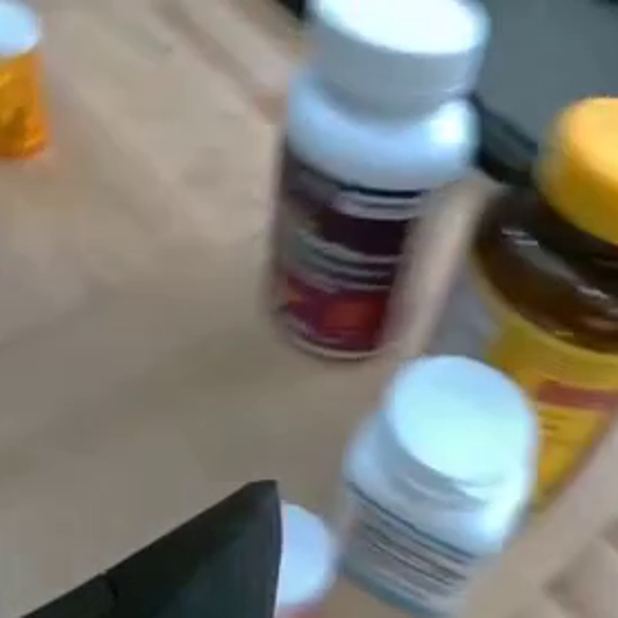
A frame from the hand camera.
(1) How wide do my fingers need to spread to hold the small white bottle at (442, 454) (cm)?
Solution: It measures about 4.9 cm.
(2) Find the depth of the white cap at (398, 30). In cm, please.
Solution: The white cap at (398, 30) sits about 20.1 cm away.
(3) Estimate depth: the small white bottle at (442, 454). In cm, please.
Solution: It's 17.6 cm away.
